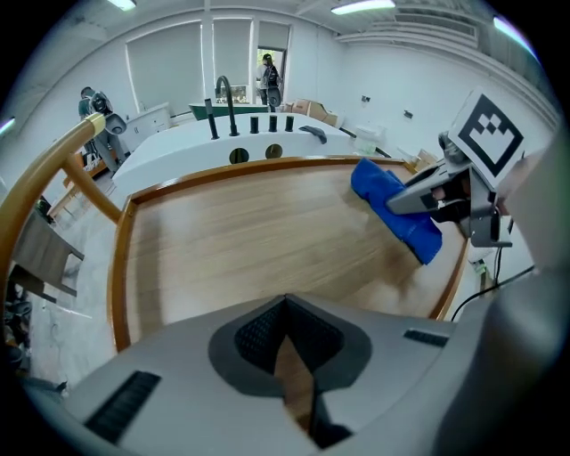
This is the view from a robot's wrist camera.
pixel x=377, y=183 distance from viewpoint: 16 cm
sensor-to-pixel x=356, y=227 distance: 16 cm
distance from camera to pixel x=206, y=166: 58 cm
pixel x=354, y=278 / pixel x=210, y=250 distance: 15 cm
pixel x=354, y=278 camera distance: 12 cm
